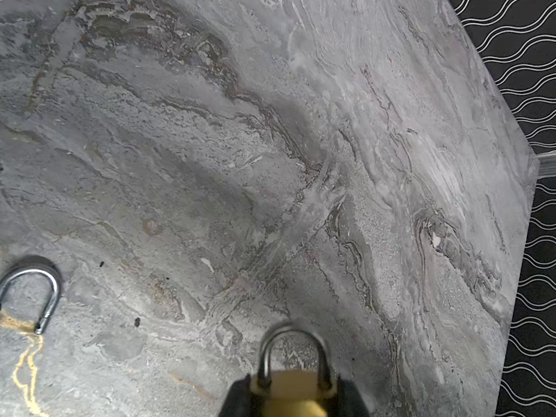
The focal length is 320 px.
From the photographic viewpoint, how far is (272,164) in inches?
11.72

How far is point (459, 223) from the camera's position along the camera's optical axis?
0.48 metres

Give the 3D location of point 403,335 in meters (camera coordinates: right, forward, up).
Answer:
(0.159, 0.398, -0.150)

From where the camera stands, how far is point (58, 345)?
210 millimetres

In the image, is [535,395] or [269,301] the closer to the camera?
[269,301]

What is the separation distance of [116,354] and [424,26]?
49.6cm

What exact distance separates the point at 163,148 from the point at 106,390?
0.16 m

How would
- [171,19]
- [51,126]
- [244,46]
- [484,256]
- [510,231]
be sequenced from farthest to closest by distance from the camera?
[510,231], [484,256], [244,46], [171,19], [51,126]

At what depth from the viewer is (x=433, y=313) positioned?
17.14 inches

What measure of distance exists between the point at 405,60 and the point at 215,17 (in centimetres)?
25.6

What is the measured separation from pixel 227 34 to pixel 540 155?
737 millimetres

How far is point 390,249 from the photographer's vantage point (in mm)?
388

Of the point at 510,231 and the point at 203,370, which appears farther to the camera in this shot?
the point at 510,231

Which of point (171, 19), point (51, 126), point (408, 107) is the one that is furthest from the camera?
point (408, 107)

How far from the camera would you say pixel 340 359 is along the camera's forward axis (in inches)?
13.38

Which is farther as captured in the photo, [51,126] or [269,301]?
[269,301]

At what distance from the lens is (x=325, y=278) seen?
1.081 feet

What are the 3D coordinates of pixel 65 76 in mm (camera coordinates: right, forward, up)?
(-134, 215, 78)

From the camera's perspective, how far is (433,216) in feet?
1.44

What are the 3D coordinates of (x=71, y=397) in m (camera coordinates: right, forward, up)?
(-0.131, 0.214, -0.113)

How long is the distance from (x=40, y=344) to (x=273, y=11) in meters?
0.30

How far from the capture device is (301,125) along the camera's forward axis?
31.6 centimetres

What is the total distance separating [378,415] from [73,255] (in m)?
0.35
